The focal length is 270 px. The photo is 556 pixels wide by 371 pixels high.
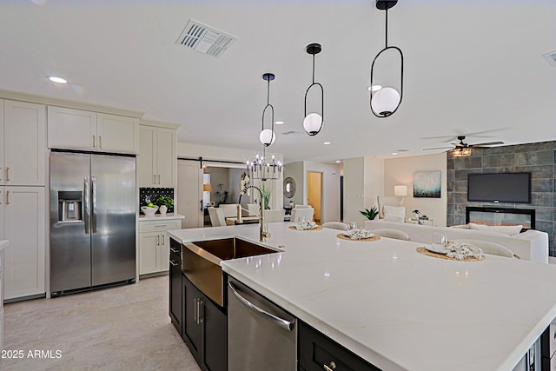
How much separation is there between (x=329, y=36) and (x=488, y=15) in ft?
3.20

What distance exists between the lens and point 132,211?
12.6 ft

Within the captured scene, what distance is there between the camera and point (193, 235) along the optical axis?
8.18 feet

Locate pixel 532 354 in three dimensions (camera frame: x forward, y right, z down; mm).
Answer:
(1012, 941, 624)

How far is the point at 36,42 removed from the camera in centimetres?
204

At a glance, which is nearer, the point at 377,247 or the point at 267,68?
the point at 377,247

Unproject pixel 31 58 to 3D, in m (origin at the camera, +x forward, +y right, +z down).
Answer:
(2.29, -2.06, -1.06)

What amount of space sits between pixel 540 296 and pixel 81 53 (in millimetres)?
3254

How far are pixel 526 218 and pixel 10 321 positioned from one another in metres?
9.40

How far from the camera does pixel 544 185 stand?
20.4ft

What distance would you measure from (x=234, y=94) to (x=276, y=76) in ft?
2.27

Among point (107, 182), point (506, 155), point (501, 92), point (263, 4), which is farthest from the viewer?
point (506, 155)

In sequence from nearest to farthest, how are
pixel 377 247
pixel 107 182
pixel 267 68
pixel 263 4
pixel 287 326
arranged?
pixel 287 326 < pixel 263 4 < pixel 377 247 < pixel 267 68 < pixel 107 182

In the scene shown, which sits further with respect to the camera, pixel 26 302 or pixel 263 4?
pixel 26 302

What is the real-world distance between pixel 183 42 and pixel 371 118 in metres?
3.01

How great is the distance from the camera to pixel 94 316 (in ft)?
9.49

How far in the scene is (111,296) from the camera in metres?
3.42

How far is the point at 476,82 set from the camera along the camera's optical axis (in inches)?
108

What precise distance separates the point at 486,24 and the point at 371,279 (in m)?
1.84

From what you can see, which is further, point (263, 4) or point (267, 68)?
point (267, 68)

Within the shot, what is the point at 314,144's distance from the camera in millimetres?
6461

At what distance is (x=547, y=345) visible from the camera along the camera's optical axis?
1086 millimetres

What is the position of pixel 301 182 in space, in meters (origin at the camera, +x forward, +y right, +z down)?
(9.94, 0.87, -0.13)
